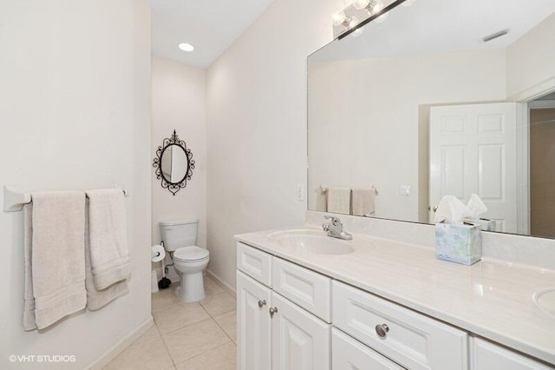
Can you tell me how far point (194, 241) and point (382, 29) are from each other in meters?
2.68

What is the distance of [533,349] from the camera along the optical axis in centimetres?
45

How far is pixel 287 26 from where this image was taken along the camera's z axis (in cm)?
185

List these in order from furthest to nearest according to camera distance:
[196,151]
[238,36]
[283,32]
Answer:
[196,151], [238,36], [283,32]

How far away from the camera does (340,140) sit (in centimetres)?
154

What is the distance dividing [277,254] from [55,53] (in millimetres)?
1581

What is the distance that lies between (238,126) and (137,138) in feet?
3.05

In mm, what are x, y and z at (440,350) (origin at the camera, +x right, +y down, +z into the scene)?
(378, 384, 579)

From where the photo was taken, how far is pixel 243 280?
130cm

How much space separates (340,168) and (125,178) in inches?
59.2

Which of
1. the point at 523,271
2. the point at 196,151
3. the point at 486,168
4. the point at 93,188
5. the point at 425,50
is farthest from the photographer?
the point at 196,151

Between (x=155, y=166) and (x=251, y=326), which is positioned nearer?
(x=251, y=326)

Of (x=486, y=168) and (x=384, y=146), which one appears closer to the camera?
(x=486, y=168)

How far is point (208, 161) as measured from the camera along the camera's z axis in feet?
10.3

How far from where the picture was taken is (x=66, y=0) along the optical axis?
1.38 meters

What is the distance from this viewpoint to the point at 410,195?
1.22 m

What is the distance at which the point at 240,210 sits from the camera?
8.05 feet

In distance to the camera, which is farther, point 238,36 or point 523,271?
point 238,36

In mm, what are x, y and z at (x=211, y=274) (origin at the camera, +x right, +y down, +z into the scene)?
(-806, 1080, 3029)

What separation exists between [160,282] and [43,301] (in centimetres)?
164

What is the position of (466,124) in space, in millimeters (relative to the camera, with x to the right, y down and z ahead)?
(781, -248, 1027)

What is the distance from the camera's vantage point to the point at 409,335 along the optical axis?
0.64 meters

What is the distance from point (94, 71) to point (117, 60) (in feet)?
0.71
